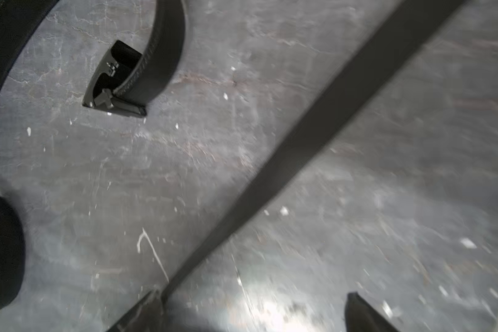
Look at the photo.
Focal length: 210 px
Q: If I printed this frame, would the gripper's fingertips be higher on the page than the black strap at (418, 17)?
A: no
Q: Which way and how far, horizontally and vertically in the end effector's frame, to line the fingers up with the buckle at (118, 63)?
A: left by 12.1 centimeters, up by 9.6 centimeters
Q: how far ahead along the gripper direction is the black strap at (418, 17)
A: approx. 13.2 centimeters
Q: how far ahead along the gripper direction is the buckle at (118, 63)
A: approx. 13.7 centimeters
